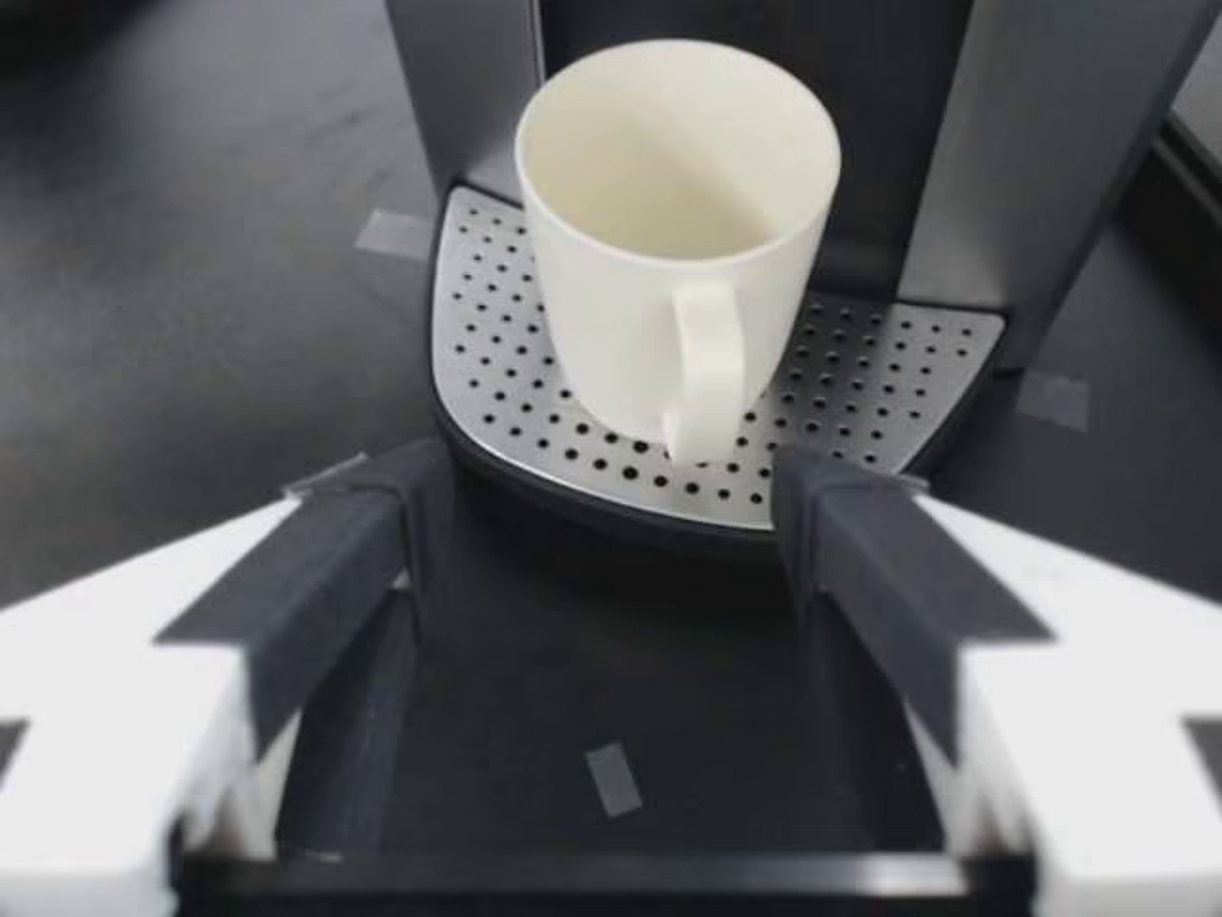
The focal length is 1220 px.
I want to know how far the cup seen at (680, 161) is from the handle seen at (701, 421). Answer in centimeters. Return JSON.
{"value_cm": 8.7}
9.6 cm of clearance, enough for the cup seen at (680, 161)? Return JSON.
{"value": true}
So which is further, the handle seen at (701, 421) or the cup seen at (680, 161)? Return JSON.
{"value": "cup"}
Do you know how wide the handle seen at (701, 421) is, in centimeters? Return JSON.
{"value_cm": 1.4}
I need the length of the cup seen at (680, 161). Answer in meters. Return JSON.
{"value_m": 0.107}
